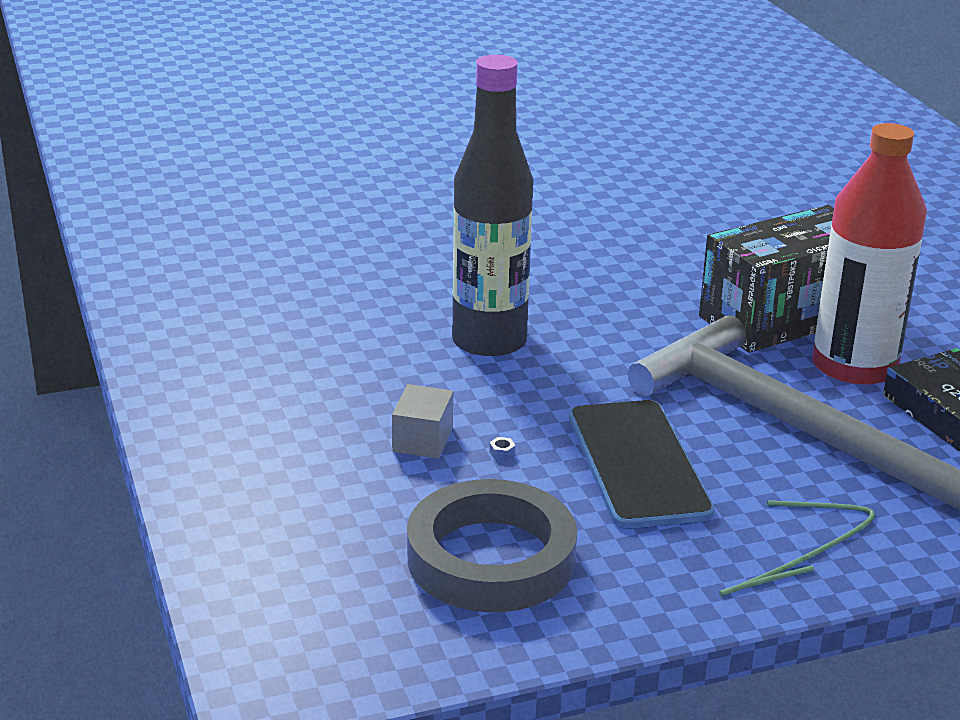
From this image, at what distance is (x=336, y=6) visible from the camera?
1976 millimetres

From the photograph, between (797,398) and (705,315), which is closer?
(797,398)

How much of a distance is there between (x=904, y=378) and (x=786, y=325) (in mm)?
118

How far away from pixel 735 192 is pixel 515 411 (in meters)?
0.45

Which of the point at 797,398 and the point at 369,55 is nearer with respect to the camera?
the point at 797,398

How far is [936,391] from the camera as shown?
3.869ft

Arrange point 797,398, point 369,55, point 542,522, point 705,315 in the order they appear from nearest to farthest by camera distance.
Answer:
point 542,522
point 797,398
point 705,315
point 369,55

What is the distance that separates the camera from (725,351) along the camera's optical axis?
1255 millimetres

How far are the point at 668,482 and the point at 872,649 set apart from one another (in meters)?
1.33

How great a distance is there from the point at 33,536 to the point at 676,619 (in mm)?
1717

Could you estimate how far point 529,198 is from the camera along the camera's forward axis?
3.970ft

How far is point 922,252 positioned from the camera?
1431 millimetres

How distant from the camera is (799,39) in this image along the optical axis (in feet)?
6.26

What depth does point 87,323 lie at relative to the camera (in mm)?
1302

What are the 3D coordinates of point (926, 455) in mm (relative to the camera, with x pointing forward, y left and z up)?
(1108, -308, -66)

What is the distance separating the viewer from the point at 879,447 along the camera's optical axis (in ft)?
3.68

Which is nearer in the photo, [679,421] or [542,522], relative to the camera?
[542,522]

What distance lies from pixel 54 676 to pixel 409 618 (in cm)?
138.4

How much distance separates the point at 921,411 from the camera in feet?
3.89

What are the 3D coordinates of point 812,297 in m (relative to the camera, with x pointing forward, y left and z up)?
(1.279, -0.265, 0.050)

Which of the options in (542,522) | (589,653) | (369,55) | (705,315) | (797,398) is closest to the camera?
(589,653)

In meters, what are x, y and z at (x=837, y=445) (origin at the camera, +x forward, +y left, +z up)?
(1.147, -0.255, -0.061)

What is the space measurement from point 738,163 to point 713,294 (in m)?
0.34
